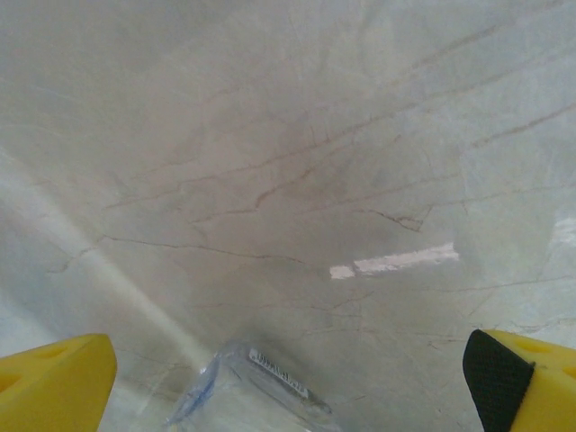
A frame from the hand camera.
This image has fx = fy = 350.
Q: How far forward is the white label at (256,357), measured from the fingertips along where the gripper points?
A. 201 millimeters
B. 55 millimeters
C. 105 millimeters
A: B
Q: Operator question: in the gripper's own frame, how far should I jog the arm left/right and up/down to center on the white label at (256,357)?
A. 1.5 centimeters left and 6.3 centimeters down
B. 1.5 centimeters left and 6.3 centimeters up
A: A
